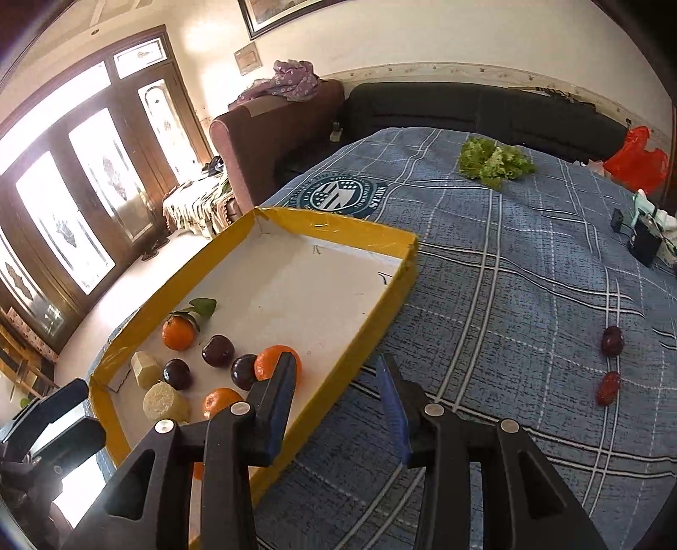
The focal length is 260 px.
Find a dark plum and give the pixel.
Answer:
(612, 340)

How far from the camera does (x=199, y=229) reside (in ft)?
6.27

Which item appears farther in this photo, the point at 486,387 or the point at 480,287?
the point at 480,287

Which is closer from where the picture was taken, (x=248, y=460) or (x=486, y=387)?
(x=248, y=460)

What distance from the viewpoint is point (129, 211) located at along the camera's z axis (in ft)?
6.96

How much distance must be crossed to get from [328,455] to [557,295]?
24.3 centimetres

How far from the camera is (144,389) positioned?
0.19 m

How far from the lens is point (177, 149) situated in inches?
91.25

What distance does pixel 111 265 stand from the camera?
2.09 metres

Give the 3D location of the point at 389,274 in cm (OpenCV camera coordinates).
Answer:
(5.2, -1.7, 24.5)

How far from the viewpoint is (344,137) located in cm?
138.7

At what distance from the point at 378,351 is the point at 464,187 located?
273 millimetres

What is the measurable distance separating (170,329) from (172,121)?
325.5cm

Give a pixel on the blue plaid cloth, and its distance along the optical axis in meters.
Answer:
(507, 296), 0.197 meters

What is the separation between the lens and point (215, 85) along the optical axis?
1.89 meters

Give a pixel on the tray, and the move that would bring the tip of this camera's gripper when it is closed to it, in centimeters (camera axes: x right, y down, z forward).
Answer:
(381, 313), offset (3.2, -2.1, 5.2)

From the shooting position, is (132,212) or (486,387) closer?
(486,387)

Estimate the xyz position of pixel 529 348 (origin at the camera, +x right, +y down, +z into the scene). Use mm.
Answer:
(155, 45, 161)

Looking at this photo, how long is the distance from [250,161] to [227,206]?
394 mm

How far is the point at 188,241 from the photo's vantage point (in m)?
2.10
